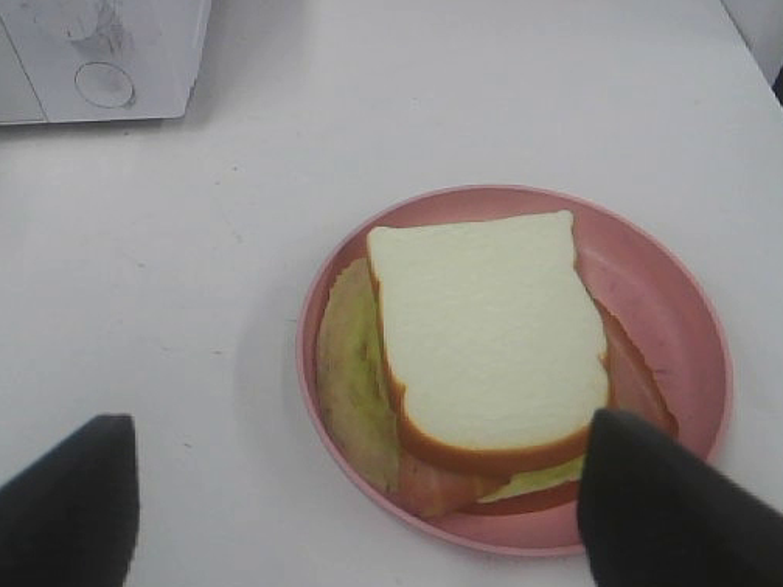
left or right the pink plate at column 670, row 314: Right.
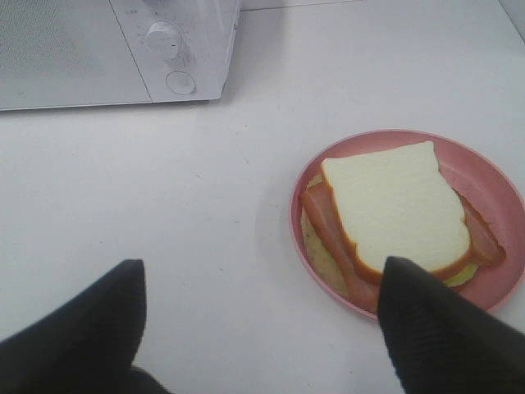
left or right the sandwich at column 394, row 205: Right.
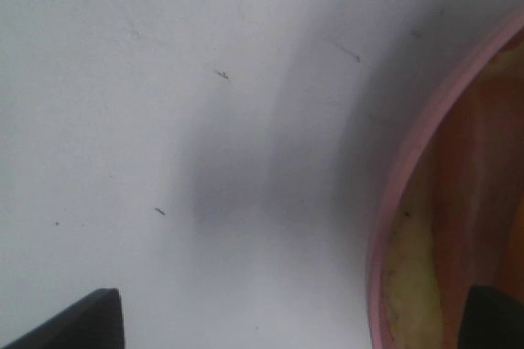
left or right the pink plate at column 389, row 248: Right.
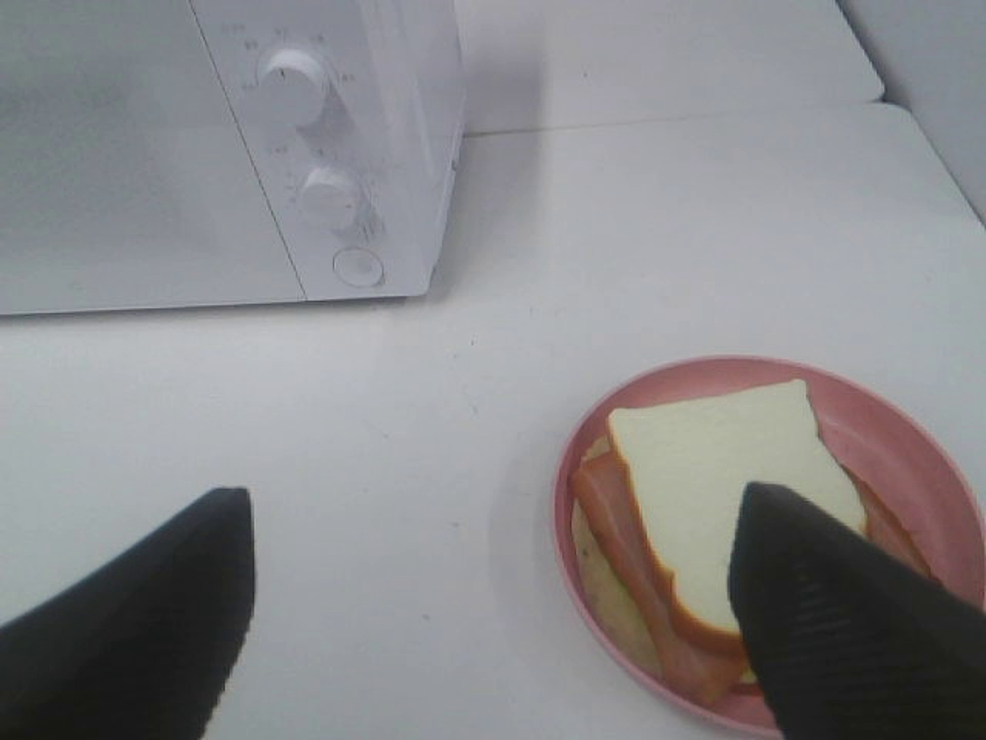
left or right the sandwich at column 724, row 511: Right.
